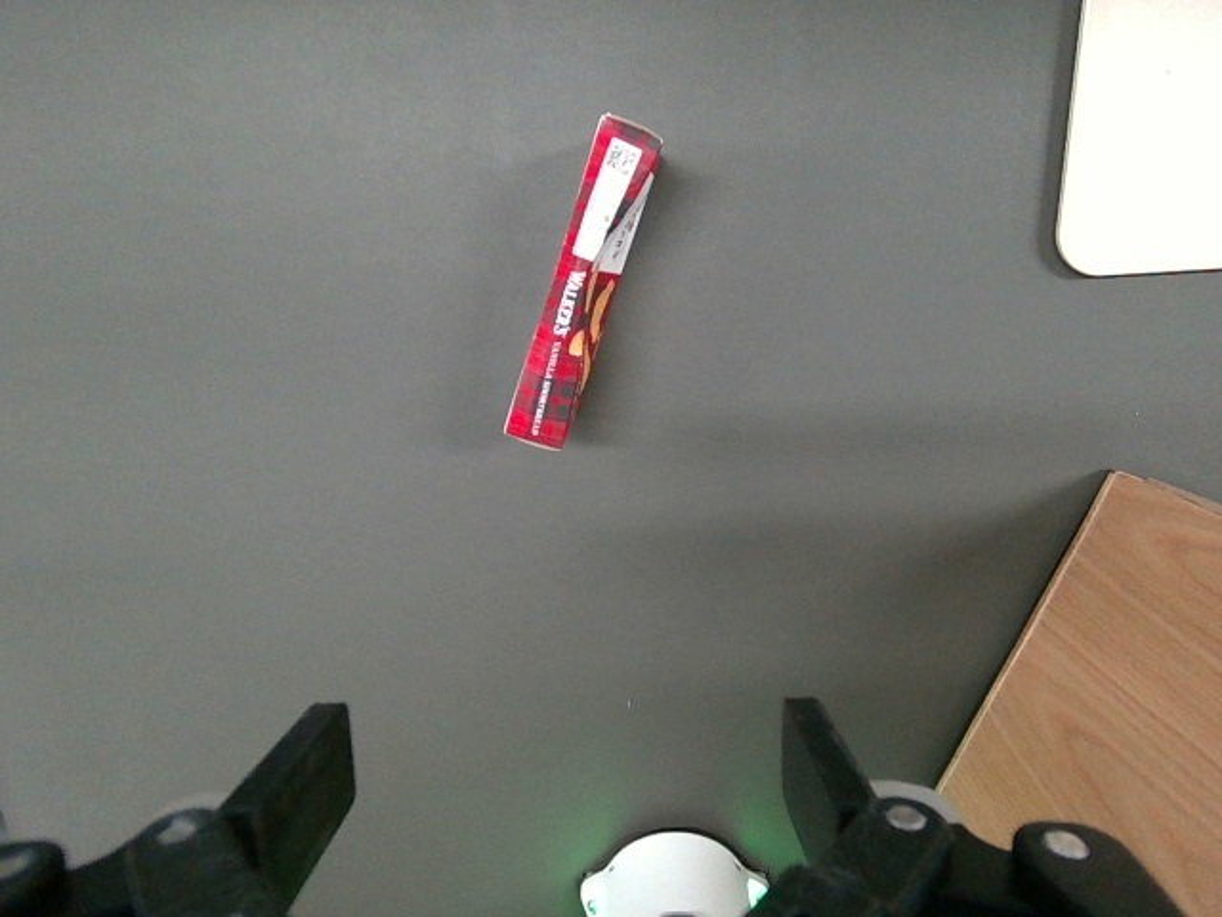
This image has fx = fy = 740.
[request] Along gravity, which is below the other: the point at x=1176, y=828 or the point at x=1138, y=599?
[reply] point at x=1138, y=599
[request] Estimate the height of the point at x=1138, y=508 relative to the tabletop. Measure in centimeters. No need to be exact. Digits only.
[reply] 5
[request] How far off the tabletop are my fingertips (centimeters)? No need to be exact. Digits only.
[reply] 45
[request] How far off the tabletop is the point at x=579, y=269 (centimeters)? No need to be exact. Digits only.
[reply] 9
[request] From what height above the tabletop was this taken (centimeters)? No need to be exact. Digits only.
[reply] 58
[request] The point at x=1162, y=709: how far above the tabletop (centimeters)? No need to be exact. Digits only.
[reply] 16
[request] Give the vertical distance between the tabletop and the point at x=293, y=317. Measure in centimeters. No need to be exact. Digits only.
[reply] 0
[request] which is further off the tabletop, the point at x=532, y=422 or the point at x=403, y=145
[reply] point at x=532, y=422
